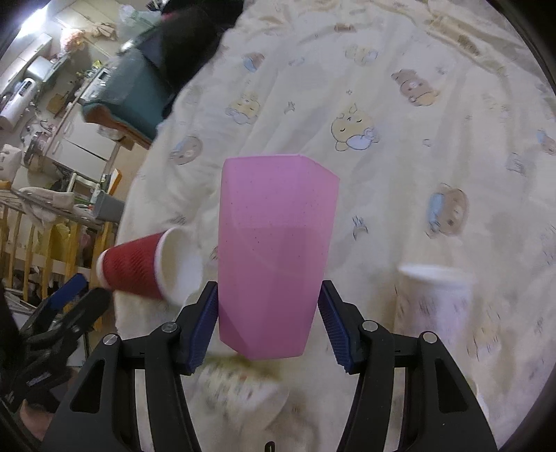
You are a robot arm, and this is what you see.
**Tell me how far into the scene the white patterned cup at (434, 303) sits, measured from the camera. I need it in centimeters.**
10.1 cm

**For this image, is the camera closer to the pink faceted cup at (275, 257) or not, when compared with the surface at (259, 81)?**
yes

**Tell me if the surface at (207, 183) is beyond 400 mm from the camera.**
no

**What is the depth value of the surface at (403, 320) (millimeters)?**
122 mm

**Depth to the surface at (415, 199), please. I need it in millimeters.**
167 mm

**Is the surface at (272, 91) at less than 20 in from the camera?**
yes

